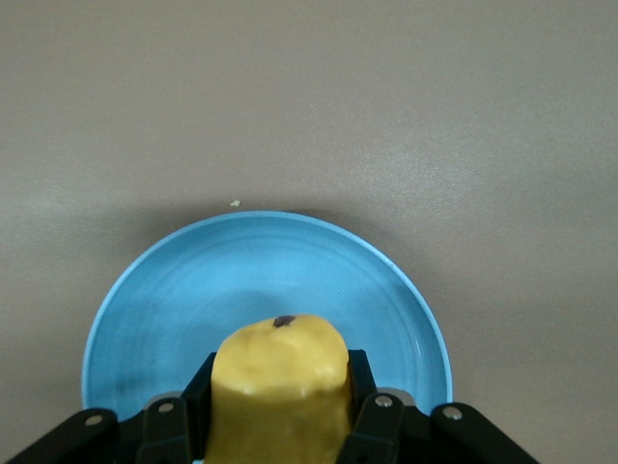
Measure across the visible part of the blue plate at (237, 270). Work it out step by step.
Actual size ≈ 17.2 cm
Opposite edges: (97, 316), (430, 310)
Size in the image = √((430 - 97)² + (316 - 310)²) = 333 px
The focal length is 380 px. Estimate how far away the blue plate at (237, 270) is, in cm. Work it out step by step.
Depth = focal length × actual size / size in the image = 380 × 17.2 / 333 = 19.6 cm
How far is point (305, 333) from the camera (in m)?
0.137
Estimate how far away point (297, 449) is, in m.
0.120
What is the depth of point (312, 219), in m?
0.187
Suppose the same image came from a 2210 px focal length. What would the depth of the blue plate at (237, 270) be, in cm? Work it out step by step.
Depth = focal length × actual size / size in the image = 2210 × 17.2 / 333 = 114.2 cm
